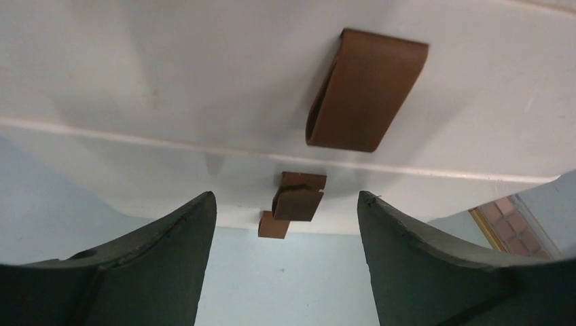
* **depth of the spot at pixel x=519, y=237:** 29.7 cm
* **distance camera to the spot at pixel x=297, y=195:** 12.9 cm
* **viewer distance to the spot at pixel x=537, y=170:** 12.4 cm
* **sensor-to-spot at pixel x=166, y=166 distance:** 12.3 cm
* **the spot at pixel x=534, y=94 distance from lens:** 8.3 cm
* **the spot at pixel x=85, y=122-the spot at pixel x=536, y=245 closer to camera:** The spot at pixel x=85, y=122
